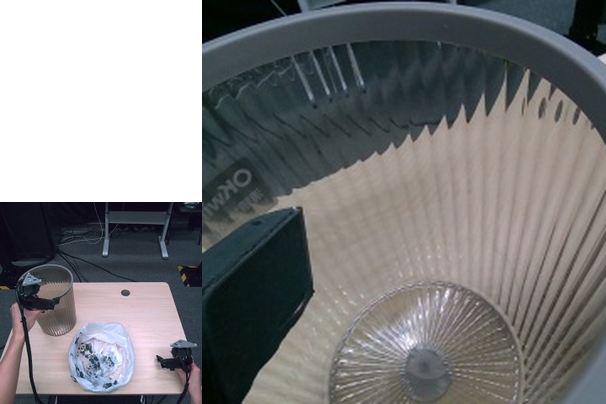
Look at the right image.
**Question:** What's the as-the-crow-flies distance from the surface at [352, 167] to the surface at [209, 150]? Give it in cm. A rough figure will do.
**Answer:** Roughly 7 cm in a straight line.

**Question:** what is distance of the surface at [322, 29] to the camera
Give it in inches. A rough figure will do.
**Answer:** Around 7 in.

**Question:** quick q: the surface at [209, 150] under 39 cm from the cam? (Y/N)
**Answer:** Y.

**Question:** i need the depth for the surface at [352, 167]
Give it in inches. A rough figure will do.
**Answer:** Roughly 9 in from the viewpoint.

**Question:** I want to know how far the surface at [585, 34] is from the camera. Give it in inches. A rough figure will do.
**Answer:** Around 59 in.

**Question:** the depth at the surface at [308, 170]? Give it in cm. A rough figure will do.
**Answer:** The depth is 22 cm.

